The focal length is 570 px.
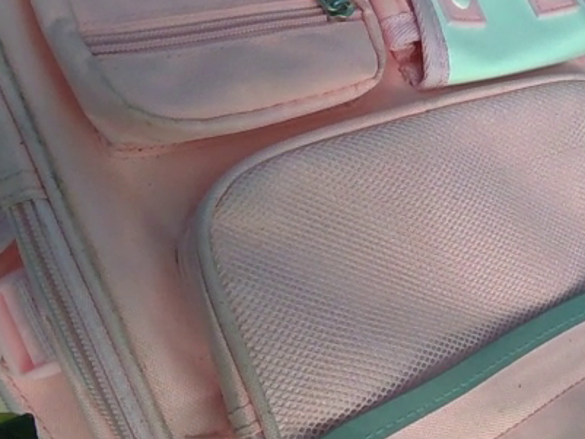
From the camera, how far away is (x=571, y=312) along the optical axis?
0.675ft

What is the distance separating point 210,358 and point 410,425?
63mm

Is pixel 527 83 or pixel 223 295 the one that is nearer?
pixel 223 295

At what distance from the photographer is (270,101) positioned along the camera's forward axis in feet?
0.593

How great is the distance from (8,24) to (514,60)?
0.623 ft

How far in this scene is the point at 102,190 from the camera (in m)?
0.168

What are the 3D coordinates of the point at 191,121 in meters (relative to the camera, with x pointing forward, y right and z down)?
(0.169, -0.030, -0.029)

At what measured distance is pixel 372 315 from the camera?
0.176m

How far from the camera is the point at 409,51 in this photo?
221 millimetres

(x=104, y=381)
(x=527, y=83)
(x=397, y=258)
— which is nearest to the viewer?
(x=104, y=381)

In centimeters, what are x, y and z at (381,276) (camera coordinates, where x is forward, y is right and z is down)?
(18.4, 2.9, 1.9)

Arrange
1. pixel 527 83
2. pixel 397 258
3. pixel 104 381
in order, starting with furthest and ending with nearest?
pixel 527 83 → pixel 397 258 → pixel 104 381

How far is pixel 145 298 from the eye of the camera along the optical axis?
0.541 ft

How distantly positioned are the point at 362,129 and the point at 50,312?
11.3 cm

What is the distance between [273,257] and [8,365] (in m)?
0.087

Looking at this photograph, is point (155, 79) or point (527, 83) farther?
point (527, 83)

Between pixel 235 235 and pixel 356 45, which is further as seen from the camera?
pixel 356 45

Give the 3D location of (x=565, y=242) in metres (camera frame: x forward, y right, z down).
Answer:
(0.221, 0.108, 0.009)

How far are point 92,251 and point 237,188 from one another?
0.045 meters

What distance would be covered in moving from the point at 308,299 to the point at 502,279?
78 mm

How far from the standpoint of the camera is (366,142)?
0.192 metres

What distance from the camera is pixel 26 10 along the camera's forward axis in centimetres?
16.7

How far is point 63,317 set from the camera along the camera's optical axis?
15.5cm
